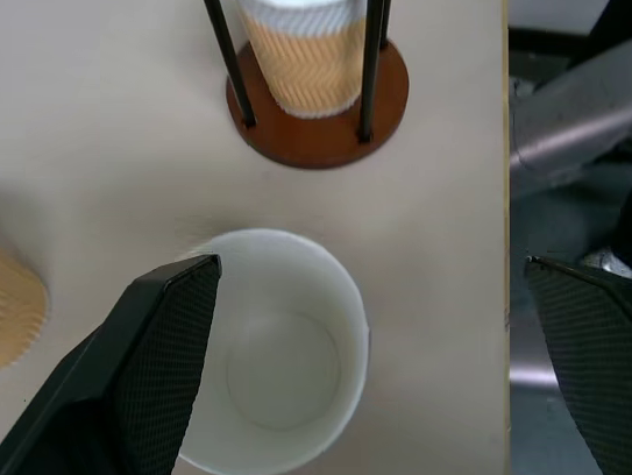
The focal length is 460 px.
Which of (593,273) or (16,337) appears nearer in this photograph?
(593,273)

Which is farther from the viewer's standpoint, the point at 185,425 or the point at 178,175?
the point at 178,175

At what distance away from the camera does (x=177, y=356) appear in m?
0.078

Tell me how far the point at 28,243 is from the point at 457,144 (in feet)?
0.790

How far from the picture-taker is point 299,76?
0.714 feet

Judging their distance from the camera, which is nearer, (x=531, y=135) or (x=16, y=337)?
(x=16, y=337)

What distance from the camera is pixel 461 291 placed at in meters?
0.228

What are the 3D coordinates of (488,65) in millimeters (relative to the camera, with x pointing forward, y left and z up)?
(268, -102, 102)

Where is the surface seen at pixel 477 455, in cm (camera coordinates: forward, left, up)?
(20.5, -7.3, -9.9)

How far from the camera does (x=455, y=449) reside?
0.206 m

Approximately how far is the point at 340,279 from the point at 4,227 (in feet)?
0.662

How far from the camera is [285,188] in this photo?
250mm

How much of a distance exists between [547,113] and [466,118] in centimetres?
21.2

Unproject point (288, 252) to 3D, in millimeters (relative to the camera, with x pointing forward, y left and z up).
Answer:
(168, 10, -5)

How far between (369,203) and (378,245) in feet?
0.078

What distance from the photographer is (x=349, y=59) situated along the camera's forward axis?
211mm

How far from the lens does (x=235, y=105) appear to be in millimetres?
264

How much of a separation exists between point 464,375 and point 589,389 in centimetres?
14.4

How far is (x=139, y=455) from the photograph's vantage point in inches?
2.57

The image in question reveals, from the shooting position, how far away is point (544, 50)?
3.003 feet

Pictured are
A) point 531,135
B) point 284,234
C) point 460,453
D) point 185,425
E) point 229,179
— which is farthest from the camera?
point 531,135

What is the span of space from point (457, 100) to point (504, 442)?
18.2cm

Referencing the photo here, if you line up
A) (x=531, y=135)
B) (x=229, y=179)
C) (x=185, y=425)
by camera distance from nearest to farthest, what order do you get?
(x=185, y=425)
(x=229, y=179)
(x=531, y=135)
